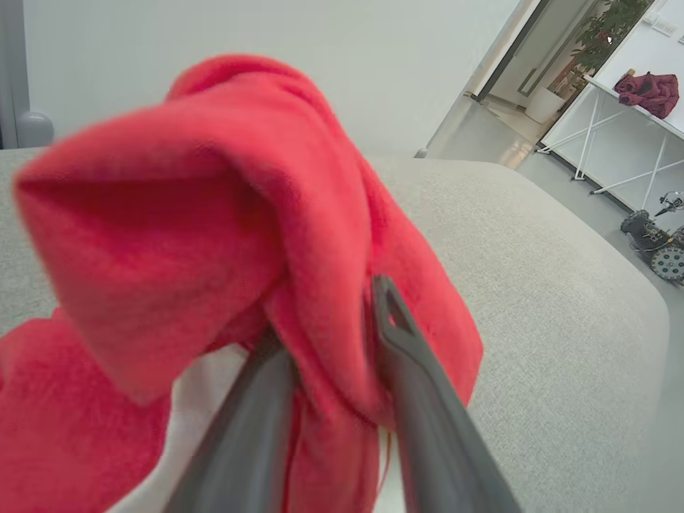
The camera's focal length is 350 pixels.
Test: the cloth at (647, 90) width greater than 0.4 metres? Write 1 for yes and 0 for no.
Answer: 0
